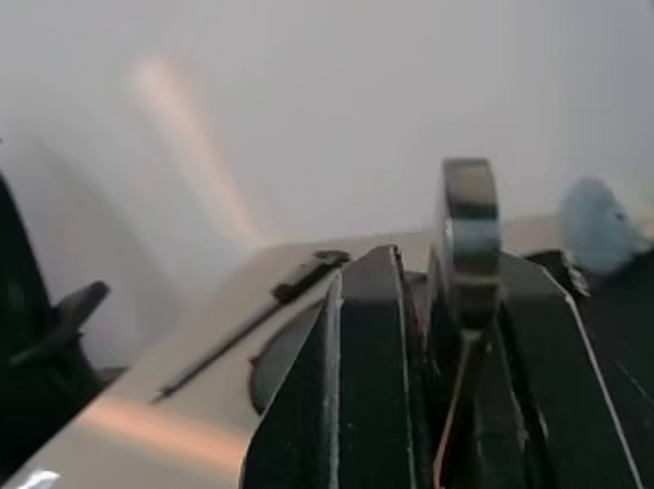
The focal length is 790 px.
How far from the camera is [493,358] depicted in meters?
0.073

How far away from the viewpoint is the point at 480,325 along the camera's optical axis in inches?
2.55

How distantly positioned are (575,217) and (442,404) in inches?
20.36

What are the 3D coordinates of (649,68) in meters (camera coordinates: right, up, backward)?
(0.339, 0.185, -0.801)

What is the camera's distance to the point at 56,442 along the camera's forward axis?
2.639 feet

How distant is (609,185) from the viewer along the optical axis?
1.804ft

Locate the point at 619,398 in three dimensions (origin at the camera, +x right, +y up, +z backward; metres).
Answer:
(0.025, -0.013, -0.067)

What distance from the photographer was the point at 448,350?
6.7 centimetres

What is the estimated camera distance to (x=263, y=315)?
0.810m

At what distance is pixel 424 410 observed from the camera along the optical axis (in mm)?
67

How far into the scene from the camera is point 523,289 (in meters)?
0.079

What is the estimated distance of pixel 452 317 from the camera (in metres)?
0.065

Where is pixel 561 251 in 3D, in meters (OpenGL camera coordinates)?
(0.177, -0.005, -0.585)
